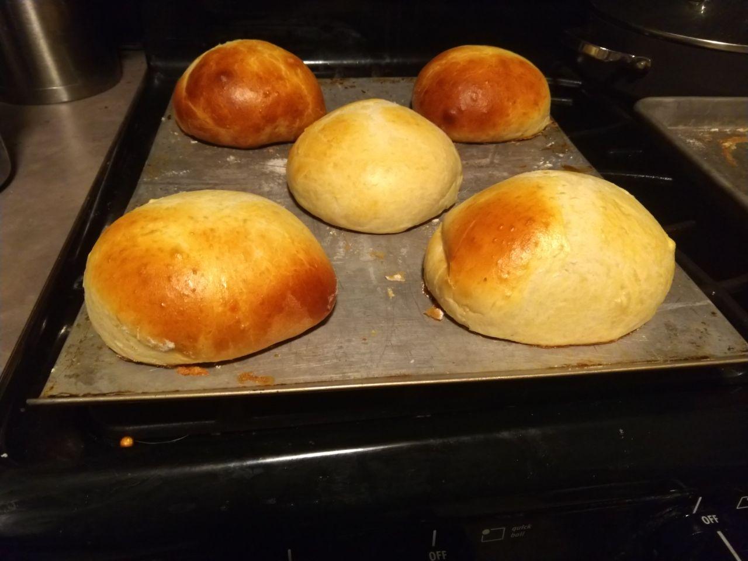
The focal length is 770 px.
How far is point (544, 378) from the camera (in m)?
0.420
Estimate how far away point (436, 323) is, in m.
0.437
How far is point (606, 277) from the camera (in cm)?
41.4
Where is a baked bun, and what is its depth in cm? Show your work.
Position in the image: (206, 277)
Edges: (85, 288), (330, 266)
Apparent size = sqrt((330 - 85)^2 + (288 - 266)^2) = 246 px
Actual size: about 13.0 cm
Distance = focal length * actual size / apparent size = 770 * 13.0 / 246 = 40.7 cm
